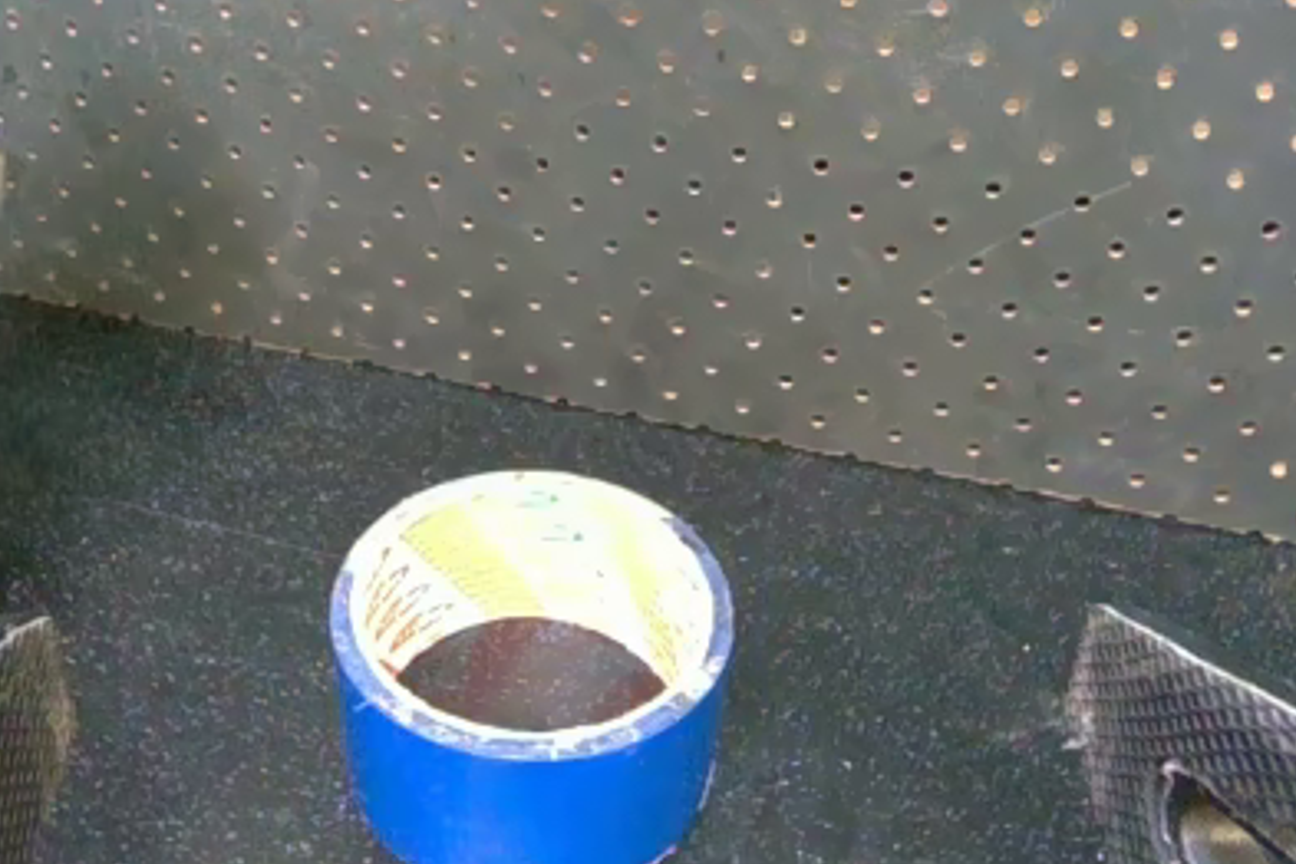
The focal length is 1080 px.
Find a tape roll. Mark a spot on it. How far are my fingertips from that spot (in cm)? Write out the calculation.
Where the fingertips would meet: at (574, 629), depth ≈ 9.9 cm
Tape roll: at (516, 549), depth ≈ 29.8 cm
Forward = object depth − fingertip depth = 29.8 − 9.9 = 19.9 cm
Right of the fingertips ≈ -1.5 cm
Down from the fingertips ≈ 3.9 cm
Total distance = √(forward² + right² + down²) = √(19.9² + (-1.5)² + 3.9²) = 20.3 cm
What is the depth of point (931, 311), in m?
0.346
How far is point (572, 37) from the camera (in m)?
0.343
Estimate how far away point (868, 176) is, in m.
0.334
